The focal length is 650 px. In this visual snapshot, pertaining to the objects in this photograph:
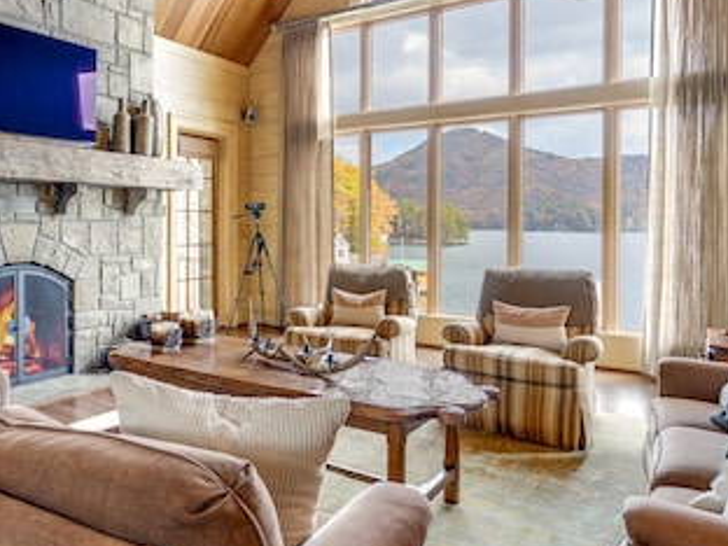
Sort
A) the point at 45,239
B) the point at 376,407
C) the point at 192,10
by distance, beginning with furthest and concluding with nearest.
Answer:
the point at 192,10, the point at 45,239, the point at 376,407

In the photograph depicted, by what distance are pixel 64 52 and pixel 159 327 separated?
2.29 m

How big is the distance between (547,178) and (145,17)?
3.74 meters

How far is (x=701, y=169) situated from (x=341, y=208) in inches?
123

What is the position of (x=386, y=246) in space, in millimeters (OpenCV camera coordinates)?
(169, -289, 6859)

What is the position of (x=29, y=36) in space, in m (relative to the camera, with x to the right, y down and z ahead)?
(-2.31, -1.65, 4.05)

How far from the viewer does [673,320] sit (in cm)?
548

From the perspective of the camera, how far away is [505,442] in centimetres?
385

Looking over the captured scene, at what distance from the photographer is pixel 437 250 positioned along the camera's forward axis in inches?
259

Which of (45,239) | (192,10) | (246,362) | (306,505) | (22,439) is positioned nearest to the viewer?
(22,439)

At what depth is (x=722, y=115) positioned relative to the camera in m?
5.27

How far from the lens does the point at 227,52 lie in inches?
265

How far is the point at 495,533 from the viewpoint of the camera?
109 inches

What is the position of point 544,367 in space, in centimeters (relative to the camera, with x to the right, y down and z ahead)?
(91, 49, 379)

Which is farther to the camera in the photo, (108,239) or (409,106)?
(409,106)

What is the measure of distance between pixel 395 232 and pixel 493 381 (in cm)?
307

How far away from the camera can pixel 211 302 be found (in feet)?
23.1

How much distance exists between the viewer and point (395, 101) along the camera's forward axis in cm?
668

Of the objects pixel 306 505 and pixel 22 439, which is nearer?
pixel 22 439

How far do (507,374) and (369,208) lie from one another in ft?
10.9

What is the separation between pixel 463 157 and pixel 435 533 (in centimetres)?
433

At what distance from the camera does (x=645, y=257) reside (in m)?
5.76
